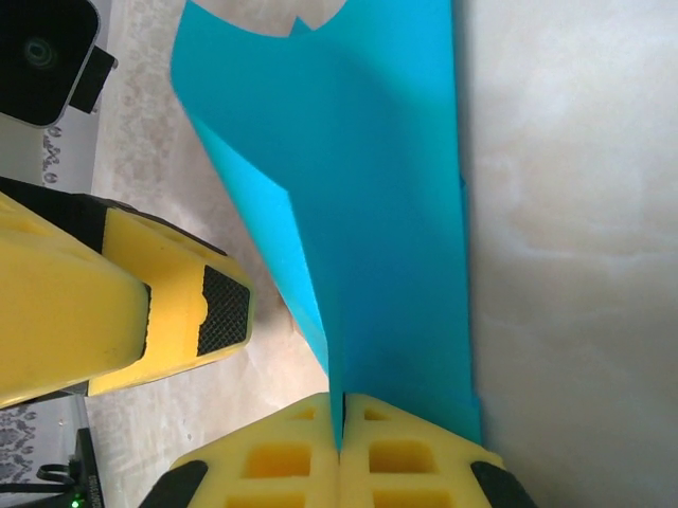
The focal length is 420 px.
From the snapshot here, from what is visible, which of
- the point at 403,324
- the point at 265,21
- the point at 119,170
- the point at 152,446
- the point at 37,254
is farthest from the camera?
the point at 119,170

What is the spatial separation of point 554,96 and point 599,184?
1.8cm

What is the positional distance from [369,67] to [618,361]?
82 mm

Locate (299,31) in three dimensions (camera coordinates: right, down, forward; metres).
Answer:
(-0.013, -0.074, 0.135)

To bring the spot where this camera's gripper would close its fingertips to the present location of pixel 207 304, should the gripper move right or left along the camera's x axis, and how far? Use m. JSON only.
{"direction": "left", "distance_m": 0.035}

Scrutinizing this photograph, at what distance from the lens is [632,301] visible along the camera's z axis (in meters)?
0.060

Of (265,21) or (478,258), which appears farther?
(265,21)

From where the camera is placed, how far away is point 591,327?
0.065 meters

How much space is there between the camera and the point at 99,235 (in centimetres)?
12.9

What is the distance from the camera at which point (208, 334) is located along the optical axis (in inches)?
4.23

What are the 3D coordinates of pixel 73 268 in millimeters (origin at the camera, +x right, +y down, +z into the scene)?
(-45, 2, 70)

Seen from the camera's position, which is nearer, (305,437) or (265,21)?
(305,437)

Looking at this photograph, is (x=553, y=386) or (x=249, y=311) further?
(x=249, y=311)

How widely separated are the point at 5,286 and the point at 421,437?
7.2 centimetres

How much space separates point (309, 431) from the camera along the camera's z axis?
0.073 metres

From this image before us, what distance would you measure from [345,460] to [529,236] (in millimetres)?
49

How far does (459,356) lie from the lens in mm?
83

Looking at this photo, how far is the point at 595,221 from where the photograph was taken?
6.5 centimetres

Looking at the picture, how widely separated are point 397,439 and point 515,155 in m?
0.055

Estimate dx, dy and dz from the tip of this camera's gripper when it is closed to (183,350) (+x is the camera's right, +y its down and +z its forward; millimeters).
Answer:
(-42, -11, 16)

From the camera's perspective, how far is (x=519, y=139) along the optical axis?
0.076m

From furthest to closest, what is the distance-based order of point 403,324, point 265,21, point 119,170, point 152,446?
point 119,170 → point 152,446 → point 265,21 → point 403,324

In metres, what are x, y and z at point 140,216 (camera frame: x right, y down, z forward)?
(-0.064, -0.014, 0.134)

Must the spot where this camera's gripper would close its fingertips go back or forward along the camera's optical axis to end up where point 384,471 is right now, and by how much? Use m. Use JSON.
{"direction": "back", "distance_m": 0.021}

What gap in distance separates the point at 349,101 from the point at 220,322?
0.214 feet

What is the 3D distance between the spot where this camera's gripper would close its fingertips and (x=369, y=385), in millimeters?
10

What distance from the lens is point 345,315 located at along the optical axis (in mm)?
103
